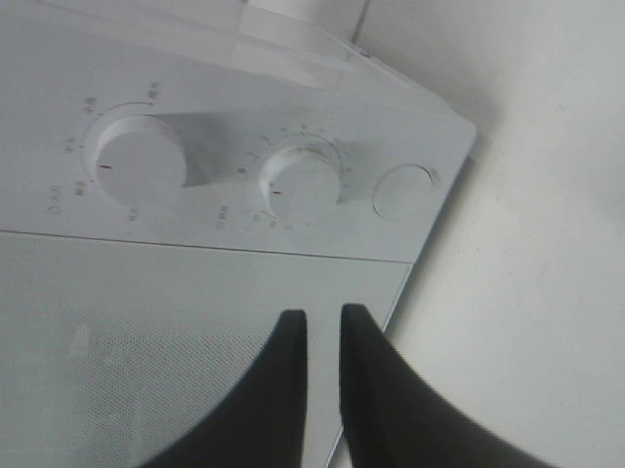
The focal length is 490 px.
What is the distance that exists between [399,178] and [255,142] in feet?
0.264

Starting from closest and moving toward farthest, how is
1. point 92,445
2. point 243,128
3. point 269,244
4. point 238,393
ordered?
point 238,393 → point 243,128 → point 269,244 → point 92,445

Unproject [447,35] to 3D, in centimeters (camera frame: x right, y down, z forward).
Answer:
(9.2, -12.4, 33.7)

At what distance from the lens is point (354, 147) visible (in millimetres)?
243

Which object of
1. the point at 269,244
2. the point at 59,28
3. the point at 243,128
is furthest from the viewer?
the point at 269,244

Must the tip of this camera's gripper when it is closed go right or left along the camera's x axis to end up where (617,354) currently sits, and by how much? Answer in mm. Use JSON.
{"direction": "right", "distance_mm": 114}

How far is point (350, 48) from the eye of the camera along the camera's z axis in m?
0.420

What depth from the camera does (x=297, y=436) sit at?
70mm

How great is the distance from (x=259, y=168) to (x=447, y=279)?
129 millimetres

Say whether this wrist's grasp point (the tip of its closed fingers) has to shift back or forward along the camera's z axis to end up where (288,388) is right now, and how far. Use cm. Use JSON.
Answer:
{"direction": "back", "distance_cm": 3.9}

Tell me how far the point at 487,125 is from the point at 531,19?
0.060 meters

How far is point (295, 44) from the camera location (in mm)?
328

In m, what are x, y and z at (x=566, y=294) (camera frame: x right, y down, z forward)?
(0.108, 0.034, 0.211)

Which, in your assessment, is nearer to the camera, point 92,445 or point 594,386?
point 594,386

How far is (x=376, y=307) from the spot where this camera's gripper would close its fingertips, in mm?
190

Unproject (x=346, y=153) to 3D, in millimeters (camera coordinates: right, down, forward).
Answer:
(17, -31, 243)

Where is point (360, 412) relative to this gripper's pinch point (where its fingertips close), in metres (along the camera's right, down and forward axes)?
(0.007, -0.002, -0.046)

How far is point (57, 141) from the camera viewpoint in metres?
0.208

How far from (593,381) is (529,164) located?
105 millimetres

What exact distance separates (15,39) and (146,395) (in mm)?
204

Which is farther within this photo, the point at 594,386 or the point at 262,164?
the point at 262,164

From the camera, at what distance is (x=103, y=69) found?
0.651 ft

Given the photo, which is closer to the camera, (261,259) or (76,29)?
(76,29)

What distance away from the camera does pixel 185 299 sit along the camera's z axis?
267 mm

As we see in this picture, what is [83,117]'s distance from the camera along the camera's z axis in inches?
8.08

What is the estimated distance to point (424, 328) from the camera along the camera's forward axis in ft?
0.961

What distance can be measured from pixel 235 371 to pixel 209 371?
0.016m
